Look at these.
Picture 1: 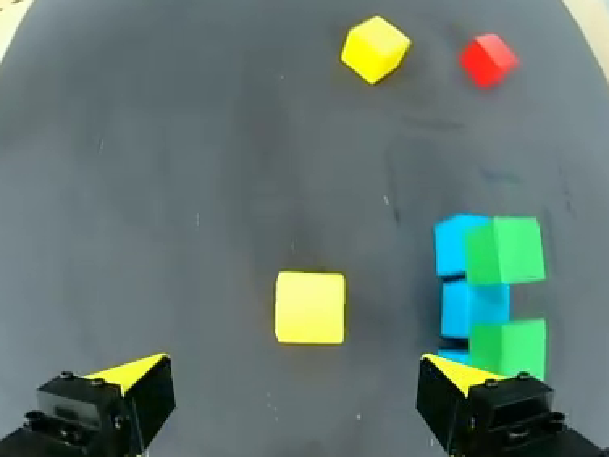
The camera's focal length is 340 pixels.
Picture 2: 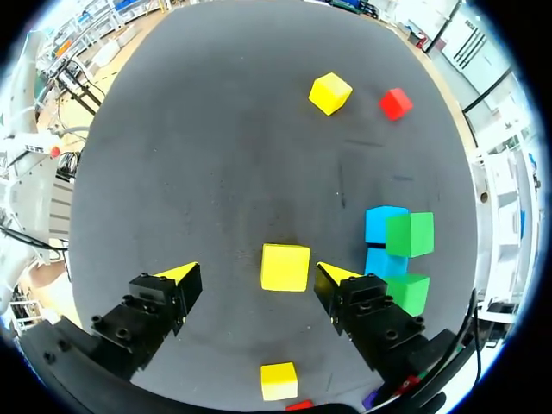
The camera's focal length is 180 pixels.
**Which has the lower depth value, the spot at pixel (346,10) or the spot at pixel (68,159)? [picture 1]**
The spot at pixel (68,159)

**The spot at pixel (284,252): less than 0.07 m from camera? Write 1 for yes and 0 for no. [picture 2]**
0

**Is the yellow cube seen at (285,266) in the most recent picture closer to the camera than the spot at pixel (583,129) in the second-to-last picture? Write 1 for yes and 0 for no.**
1

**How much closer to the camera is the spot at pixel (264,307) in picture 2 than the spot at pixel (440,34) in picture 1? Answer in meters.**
0.106 m

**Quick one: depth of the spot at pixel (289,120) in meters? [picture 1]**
Roughly 0.201 m

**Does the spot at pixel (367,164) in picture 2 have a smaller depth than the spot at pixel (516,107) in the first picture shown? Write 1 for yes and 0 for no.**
1

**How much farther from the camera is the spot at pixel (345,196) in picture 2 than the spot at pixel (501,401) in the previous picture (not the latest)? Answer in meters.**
0.086 m

